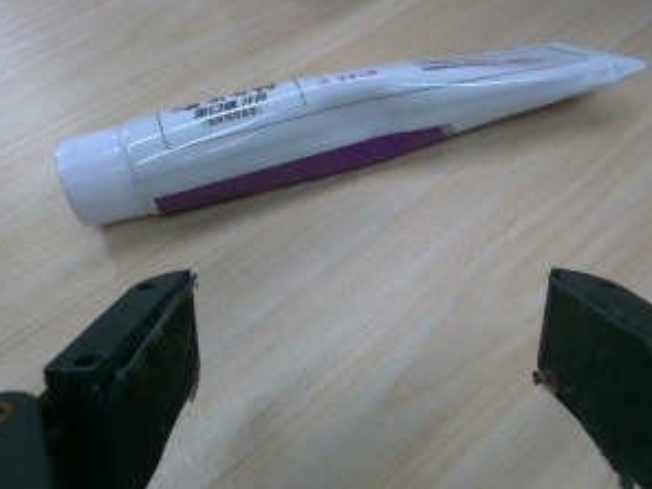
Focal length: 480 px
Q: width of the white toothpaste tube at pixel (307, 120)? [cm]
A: Something like 3.1 cm.
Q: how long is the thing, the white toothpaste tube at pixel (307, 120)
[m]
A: About 0.190 m, I think.
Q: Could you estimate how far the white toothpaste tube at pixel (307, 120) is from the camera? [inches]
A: Roughly 5.9 in from the viewpoint.
